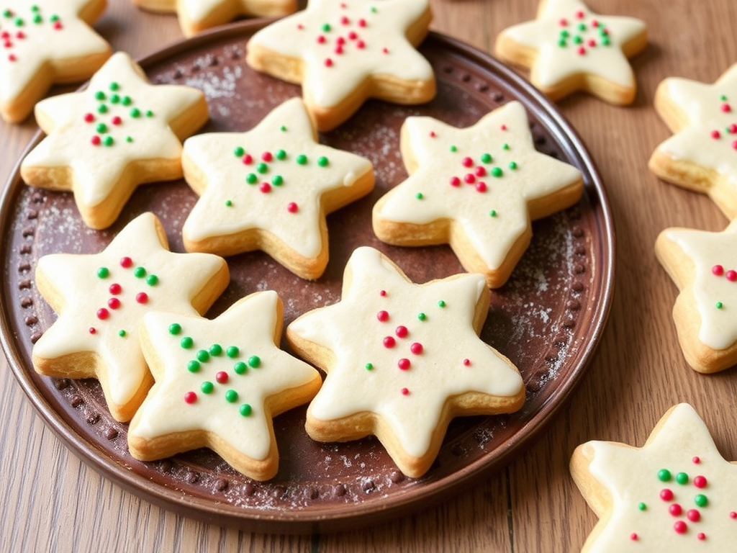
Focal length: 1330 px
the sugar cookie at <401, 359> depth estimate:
44.8 centimeters
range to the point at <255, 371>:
44.7 centimeters
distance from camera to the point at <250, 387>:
44.4 centimeters
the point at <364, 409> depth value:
44.0 centimeters
